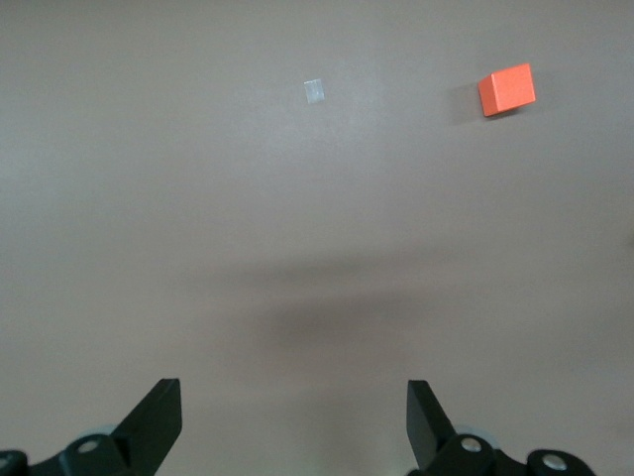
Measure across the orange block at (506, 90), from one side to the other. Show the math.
True size ≈ 4.9 cm
Edge pixels: (501, 71), (512, 108)
Apparent size = √((512 - 501)² + (108 - 71)²) = 39 px
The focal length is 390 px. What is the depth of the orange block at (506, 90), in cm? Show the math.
Depth = focal length · true size / apparent size = 390 · 4.9 / 39 = 49.0 cm
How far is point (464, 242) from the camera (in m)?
0.57
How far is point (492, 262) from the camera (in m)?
0.58
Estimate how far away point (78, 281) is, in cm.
60.5
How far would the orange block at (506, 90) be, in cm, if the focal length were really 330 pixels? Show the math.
Depth = focal length · true size / apparent size = 330 · 4.9 / 39 = 41.5 cm
